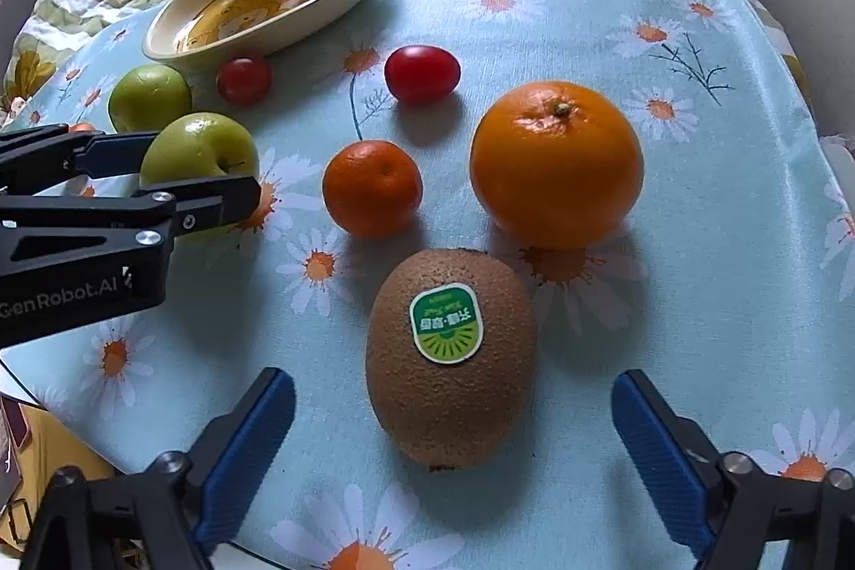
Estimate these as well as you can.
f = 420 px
Direction in the image for moving the brown kiwi to the mandarin? Answer up or down. Up
Does the mandarin measure over 8 cm across? Write 1 for yes and 0 for no. 0
